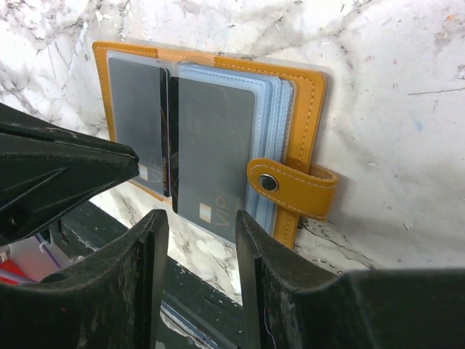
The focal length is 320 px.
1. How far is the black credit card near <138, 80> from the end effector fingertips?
roughly 9.7 centimetres
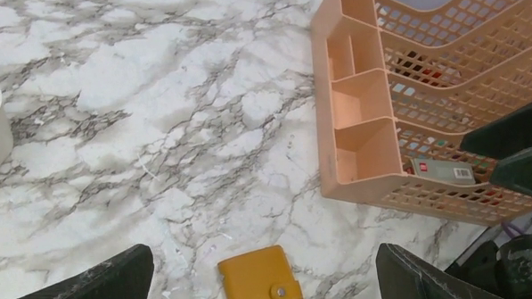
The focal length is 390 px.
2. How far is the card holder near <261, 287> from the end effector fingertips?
roughly 26.9 centimetres
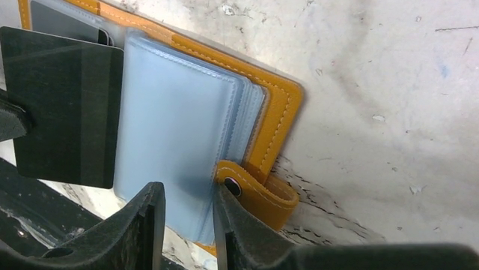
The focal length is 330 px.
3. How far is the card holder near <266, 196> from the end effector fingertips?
roughly 3.6 centimetres
